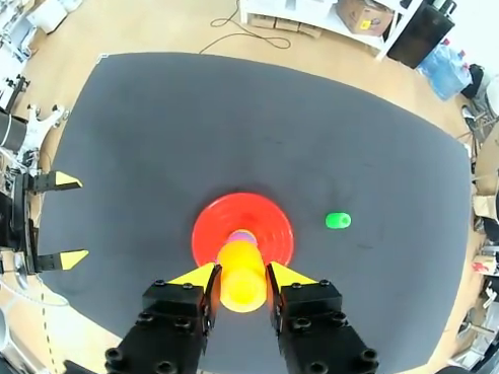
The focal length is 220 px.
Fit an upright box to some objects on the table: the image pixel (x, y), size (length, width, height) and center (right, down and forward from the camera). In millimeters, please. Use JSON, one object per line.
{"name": "green cylinder", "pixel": [334, 220], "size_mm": [28, 26, 47], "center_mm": [146, 57, 337]}

